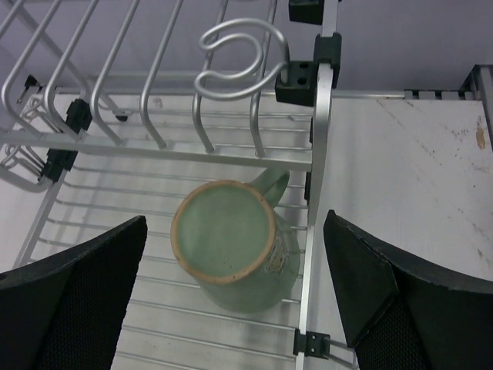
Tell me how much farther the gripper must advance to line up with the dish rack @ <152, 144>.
about 2.2 in

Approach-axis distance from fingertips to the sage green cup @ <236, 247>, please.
about 0.8 in

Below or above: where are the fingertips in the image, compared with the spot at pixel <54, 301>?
above

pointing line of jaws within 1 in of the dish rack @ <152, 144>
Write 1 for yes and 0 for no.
0

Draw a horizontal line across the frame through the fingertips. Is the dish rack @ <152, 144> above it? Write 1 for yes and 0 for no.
1

